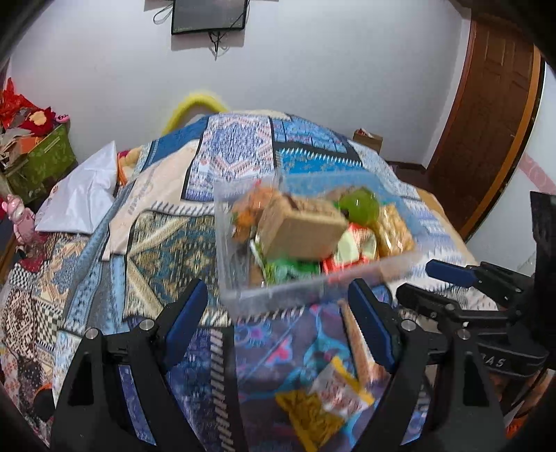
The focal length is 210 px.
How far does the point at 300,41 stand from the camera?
0.905m

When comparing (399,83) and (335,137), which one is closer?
(335,137)

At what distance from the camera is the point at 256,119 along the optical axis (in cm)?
49.5

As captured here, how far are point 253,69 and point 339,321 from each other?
129.2cm

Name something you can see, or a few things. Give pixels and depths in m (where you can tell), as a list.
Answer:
- yellow packet [313,414]
- tan box [306,229]: 0.182 m
- white pillow [83,198]
- white-yellow packet [341,389]: 0.142 m
- green cup [360,209]: 0.239 m
- brown door [487,122]

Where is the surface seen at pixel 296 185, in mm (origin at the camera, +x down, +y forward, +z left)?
(-54, 288, -24)

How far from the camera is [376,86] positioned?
46.51 inches

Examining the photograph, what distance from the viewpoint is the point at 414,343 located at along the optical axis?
0.057 meters

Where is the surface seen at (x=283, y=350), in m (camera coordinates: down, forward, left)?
(0.127, 0.189, -0.005)

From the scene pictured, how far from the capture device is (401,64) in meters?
1.047

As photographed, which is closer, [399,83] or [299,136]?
[299,136]

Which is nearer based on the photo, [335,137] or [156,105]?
[335,137]

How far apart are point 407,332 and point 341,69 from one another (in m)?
1.496

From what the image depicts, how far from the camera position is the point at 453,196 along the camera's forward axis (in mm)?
1486

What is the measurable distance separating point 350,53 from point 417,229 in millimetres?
1363

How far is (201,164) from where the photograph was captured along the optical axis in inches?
14.53

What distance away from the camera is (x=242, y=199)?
24.8 centimetres

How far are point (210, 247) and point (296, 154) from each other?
27.5cm
